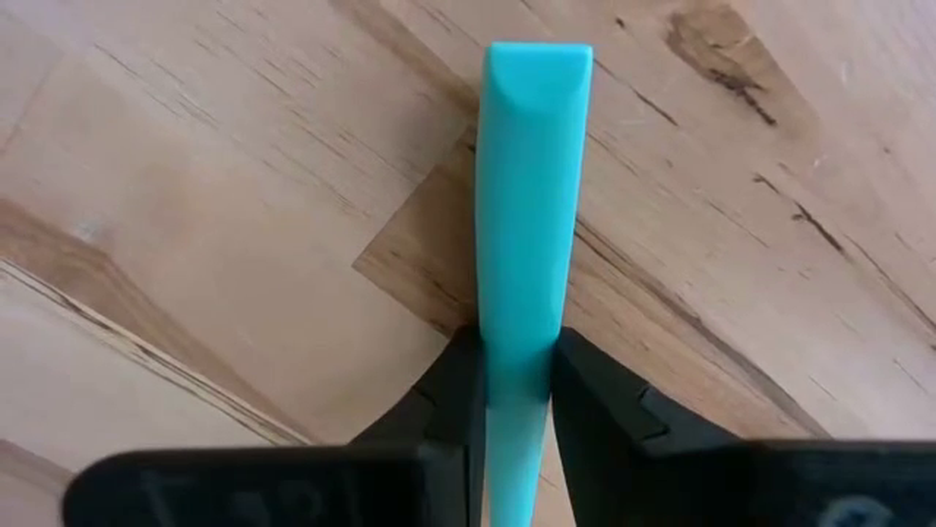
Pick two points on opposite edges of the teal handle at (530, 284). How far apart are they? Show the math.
Real size ~ 1.6 cm
Endpoints: (478, 279), (565, 288)
Size in pixels = sqrt((565 - 478)**2 + (288 - 279)**2) = 87 px
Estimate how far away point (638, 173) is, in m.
0.089
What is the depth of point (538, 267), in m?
0.085
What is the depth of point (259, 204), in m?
0.085
